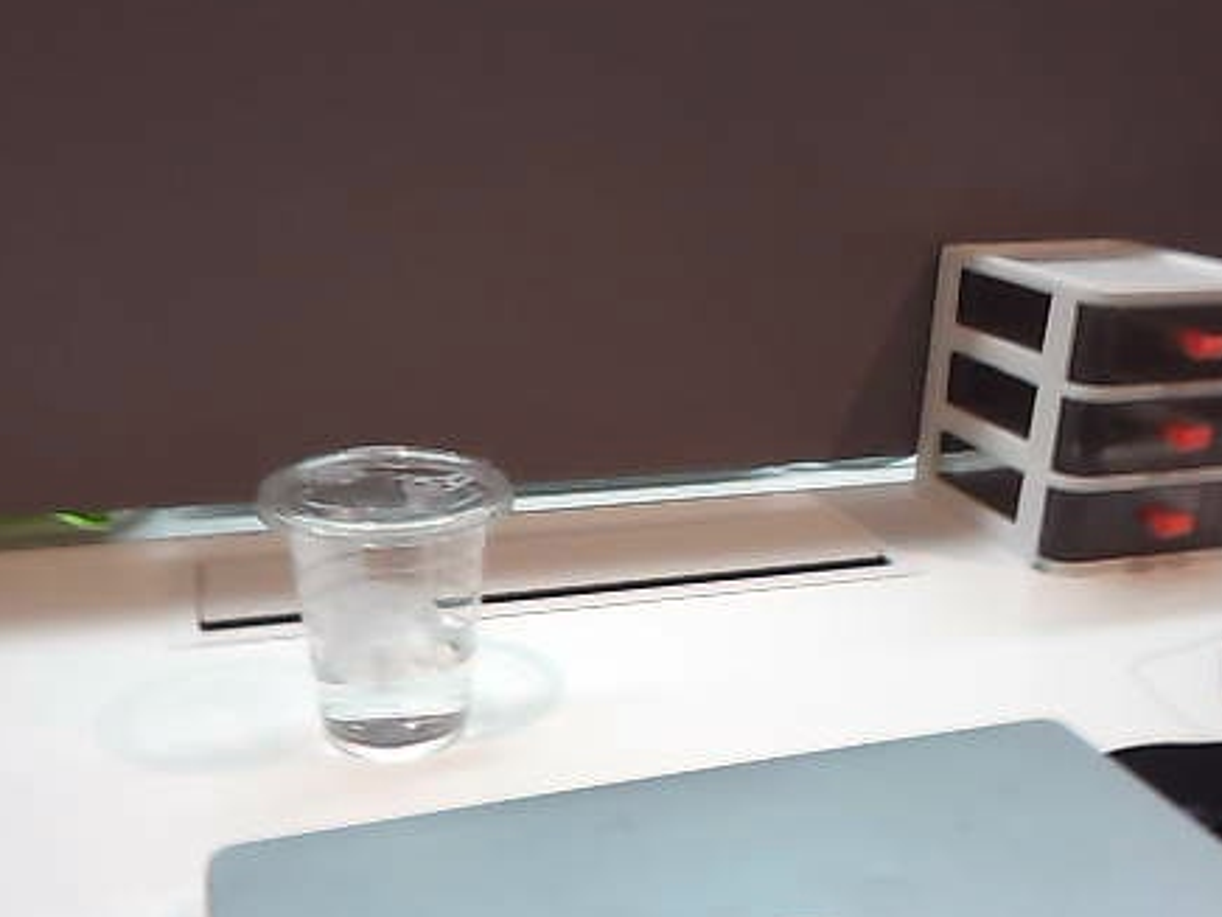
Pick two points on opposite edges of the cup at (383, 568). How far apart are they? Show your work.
Physical span ≈ 12.4 cm
Edge pixels: (383, 447), (383, 758)
Apparent span = 758 − 447 = 311 px
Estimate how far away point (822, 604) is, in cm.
66.2
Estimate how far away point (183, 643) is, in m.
0.592
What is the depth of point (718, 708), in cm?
55.0
